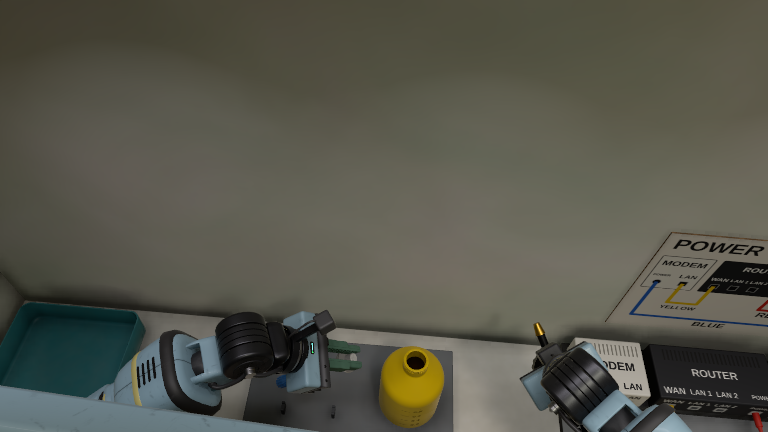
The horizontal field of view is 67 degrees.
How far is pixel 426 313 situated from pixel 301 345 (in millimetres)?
406

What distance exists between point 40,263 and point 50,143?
0.387 m

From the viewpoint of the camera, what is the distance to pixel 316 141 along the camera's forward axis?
80.5 cm

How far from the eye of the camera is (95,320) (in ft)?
3.927

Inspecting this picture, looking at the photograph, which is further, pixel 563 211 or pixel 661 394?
pixel 661 394

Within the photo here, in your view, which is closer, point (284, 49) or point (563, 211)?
point (284, 49)

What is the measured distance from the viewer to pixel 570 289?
3.475ft

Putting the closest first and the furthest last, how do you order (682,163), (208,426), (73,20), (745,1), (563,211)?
(208,426), (745,1), (73,20), (682,163), (563,211)

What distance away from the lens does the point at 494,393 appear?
1.148m

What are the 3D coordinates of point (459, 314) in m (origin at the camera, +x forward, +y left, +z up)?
(1.164, -0.153, -0.199)

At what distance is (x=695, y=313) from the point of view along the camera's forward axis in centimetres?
108.6

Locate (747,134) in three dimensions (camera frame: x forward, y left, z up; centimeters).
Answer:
(73.7, -46.6, 10.4)

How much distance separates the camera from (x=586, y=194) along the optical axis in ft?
2.790

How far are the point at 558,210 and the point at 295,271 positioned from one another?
1.606ft

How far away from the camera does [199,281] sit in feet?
3.729

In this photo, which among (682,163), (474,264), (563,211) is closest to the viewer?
(682,163)

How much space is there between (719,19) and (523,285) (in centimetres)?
56.8

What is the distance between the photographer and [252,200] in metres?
0.921

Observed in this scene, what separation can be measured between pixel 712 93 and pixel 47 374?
122.8cm

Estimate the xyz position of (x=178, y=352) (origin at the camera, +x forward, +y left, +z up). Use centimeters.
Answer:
(76.3, 27.2, -18.1)

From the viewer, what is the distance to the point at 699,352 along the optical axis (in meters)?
1.133

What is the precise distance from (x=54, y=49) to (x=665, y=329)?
1149mm

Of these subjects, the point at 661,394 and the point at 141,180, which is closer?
the point at 141,180
